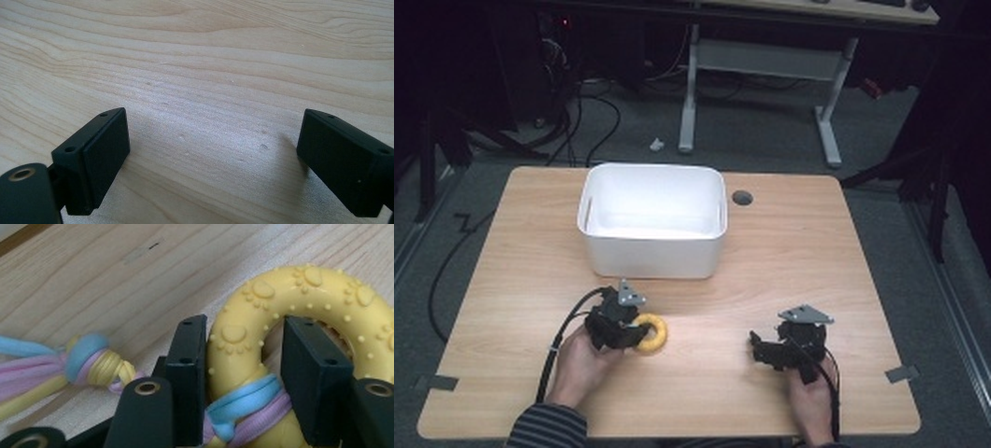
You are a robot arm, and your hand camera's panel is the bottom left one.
> depth of the knotted tassel at pixel (27, 371)
Measure in inches. A rough figure will do. Just the number.
4
> Work out how far the spot at pixel (228, 382) is from the camera's viewpoint. Measure in inches. A rough figure will do. Just the number.
3
> distance camera the spot at pixel (167, 338)
Measure in inches. A rough figure will do. Just the number.
5
> What's the 3D distance the spot at pixel (188, 404) to the knotted tassel at pixel (27, 371) in inches? A rough figure will do. Just the number.
3
> how about the spot at pixel (165, 295), is it farther than 8.5 inches from the camera
No
> quick check: the spot at pixel (188, 404) or the spot at pixel (101, 248) closer to cam?
spot at pixel (188, 404)
> How much distance lies between the spot at pixel (101, 248) and the spot at pixel (255, 403), point to point in inches? A rough figure will do. Just the number.
4
> Compute the depth of the spot at pixel (255, 403) in camera coordinates. Measure in inches. A rough figure will do. Just the number.
3
